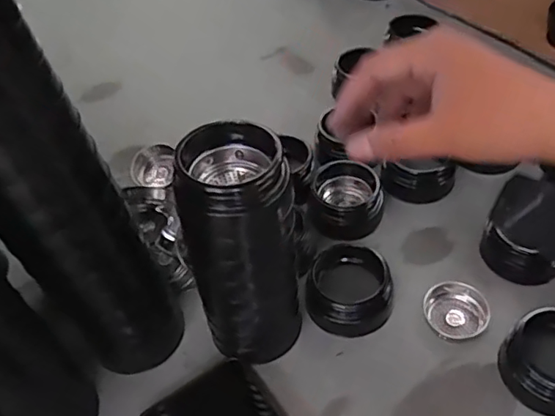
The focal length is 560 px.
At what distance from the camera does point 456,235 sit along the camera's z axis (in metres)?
0.444

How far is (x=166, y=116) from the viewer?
0.608 meters

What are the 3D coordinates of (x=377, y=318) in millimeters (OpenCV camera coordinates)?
(73, 80, 401)

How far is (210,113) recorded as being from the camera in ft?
1.976

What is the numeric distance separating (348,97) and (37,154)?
0.162 meters

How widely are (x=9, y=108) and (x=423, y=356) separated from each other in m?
0.293

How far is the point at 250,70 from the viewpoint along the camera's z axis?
0.640m

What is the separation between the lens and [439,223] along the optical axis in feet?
1.510

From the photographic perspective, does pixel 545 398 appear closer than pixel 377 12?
Yes

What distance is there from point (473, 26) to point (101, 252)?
20.54 inches

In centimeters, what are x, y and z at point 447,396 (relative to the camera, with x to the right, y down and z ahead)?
(11.2, 12.4, 36.3)

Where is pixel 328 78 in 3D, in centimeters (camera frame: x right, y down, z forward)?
(5.5, -13.9, 59.9)

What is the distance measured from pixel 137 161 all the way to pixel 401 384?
0.294 metres

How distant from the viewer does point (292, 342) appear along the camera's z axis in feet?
1.295

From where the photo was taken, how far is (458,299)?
0.399m

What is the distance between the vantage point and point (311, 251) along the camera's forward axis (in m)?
0.455

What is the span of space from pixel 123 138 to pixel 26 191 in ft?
1.006

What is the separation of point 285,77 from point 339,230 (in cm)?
23.8

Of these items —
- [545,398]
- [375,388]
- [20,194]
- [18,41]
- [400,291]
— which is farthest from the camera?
[400,291]

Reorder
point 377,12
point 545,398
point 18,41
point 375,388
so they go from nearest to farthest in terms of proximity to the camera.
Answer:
point 18,41 → point 545,398 → point 375,388 → point 377,12

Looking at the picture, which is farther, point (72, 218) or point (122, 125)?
point (122, 125)

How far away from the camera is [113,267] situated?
0.334m

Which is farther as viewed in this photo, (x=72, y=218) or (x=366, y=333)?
(x=366, y=333)
